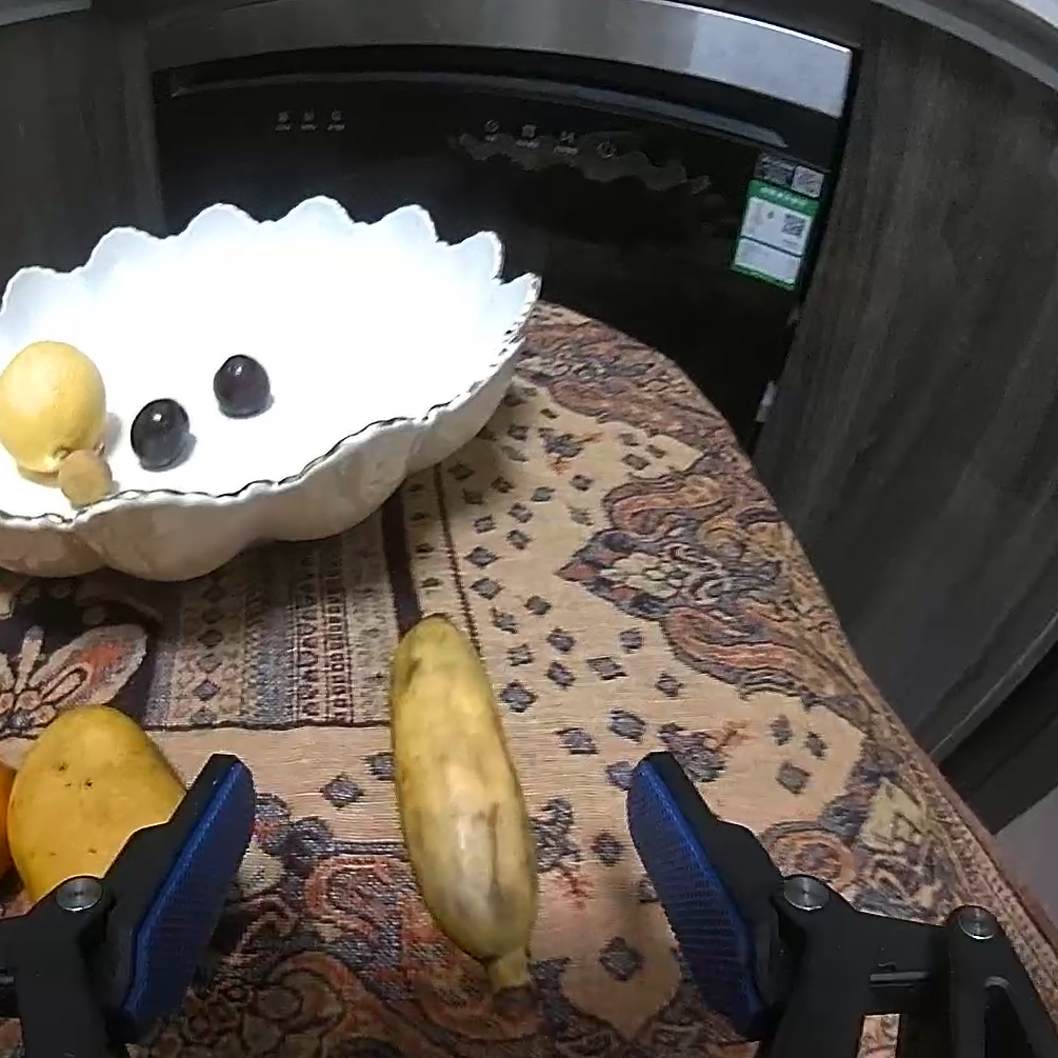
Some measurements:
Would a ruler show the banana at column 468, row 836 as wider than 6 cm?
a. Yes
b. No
b

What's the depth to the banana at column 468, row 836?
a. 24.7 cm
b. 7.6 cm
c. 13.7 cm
c

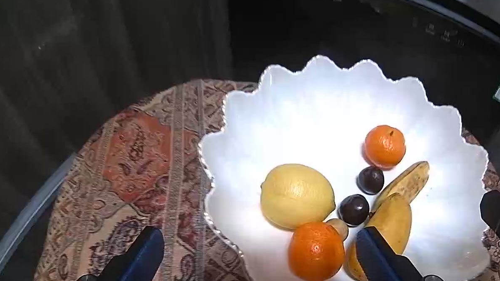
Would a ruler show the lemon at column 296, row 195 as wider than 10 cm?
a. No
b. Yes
a

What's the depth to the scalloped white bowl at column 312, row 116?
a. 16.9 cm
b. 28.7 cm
b

